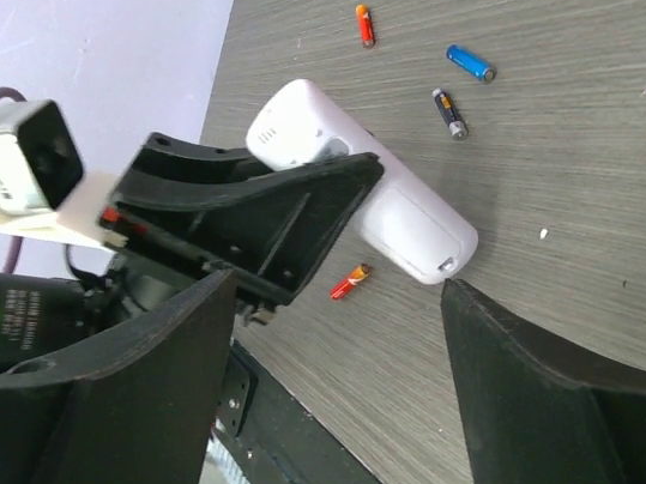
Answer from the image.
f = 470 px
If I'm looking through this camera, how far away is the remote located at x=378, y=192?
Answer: About 0.239 m.
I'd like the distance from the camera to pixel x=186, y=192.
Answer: About 0.221 m.
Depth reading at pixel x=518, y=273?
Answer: About 0.259 m.
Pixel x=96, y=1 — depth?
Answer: About 0.661 m.
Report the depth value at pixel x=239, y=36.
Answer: About 0.658 m.
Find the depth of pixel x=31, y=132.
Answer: About 0.210 m.
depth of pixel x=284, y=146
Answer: About 0.224 m.
